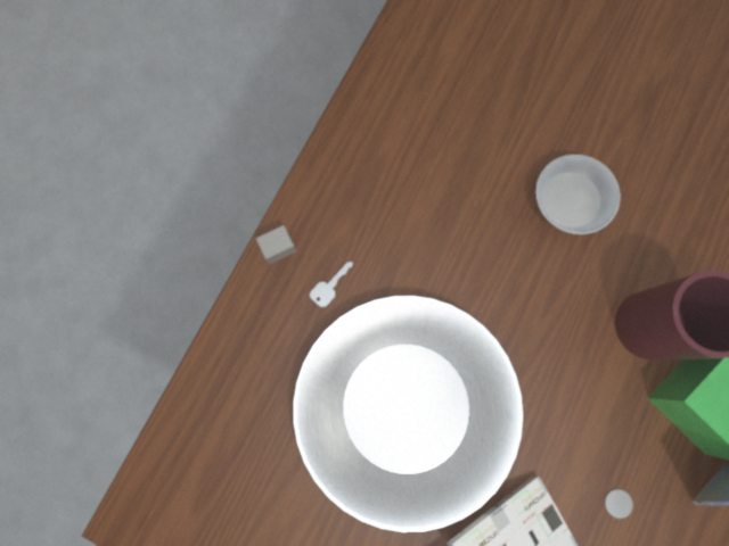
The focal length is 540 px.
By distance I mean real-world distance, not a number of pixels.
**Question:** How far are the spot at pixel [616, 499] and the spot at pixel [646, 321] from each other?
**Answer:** 15.9 cm

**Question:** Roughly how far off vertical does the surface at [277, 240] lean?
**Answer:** 90 deg

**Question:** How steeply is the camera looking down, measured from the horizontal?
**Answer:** 79 deg

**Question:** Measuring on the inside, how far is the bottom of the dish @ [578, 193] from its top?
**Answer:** 1.7 cm

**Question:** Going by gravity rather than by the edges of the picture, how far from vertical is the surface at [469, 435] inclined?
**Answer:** 69 deg

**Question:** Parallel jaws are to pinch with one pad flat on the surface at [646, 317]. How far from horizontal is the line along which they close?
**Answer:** 1 deg

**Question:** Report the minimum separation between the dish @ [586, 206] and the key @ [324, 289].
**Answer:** 17.8 cm

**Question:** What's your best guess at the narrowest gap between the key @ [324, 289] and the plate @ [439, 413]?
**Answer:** 2.8 cm

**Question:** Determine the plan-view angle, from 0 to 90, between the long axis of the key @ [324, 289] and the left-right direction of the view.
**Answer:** 48 deg

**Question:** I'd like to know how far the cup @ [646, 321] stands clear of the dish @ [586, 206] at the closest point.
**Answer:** 6.5 cm

